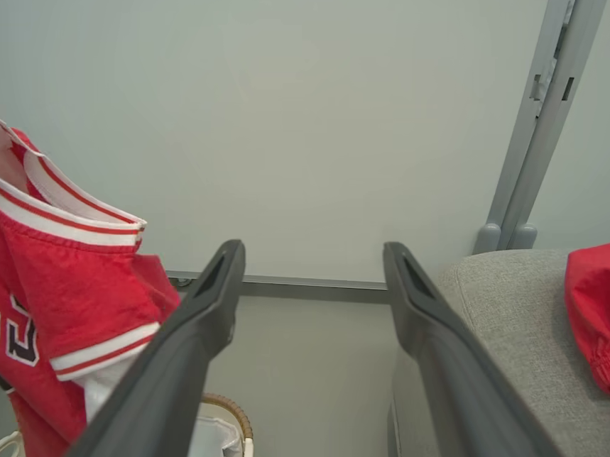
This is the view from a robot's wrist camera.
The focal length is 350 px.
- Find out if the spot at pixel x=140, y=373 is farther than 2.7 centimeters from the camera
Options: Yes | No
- Yes
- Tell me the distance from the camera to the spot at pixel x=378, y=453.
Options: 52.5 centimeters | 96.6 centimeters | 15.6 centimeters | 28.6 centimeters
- 52.5 centimeters
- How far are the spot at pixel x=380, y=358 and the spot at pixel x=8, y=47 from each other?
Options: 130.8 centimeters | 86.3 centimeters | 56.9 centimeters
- 86.3 centimeters
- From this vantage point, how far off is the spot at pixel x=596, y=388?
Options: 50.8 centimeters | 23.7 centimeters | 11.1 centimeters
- 23.7 centimeters
